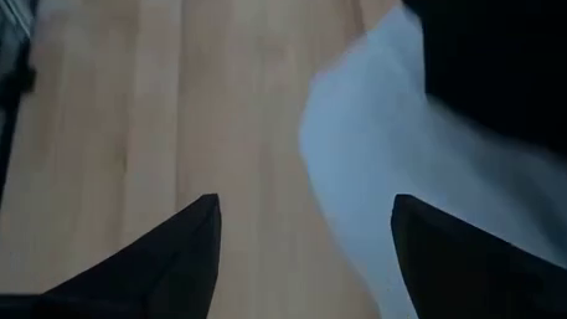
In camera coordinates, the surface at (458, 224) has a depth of 8.8 centimetres.
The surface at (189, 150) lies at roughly 26.5 centimetres from the camera.
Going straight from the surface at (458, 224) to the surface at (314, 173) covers 13.5 centimetres.
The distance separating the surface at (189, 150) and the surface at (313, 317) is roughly 12.9 centimetres.
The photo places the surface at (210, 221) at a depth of 8.9 centimetres.
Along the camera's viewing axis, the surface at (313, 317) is 20.2 centimetres out.
